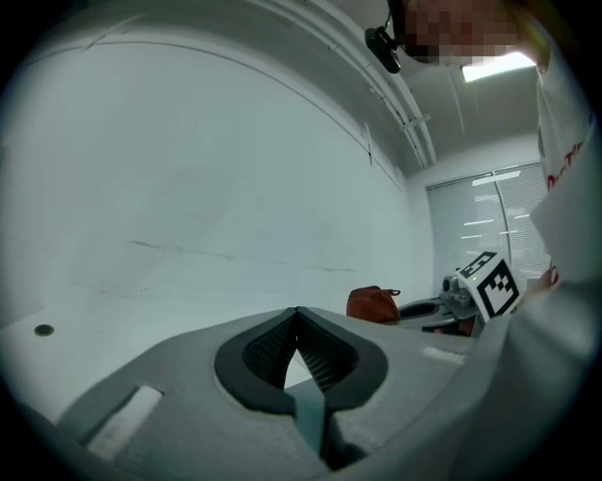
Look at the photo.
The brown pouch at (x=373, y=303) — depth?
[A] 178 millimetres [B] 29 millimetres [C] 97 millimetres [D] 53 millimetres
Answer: A
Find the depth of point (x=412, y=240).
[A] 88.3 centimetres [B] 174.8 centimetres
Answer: B
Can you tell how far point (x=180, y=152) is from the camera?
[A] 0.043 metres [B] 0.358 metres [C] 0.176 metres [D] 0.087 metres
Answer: B
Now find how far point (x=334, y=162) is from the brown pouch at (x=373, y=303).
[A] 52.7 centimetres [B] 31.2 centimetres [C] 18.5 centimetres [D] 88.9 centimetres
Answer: D
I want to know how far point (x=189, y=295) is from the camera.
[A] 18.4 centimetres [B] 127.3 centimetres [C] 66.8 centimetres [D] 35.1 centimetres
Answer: D
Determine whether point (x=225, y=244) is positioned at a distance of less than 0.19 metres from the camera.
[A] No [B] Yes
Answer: A
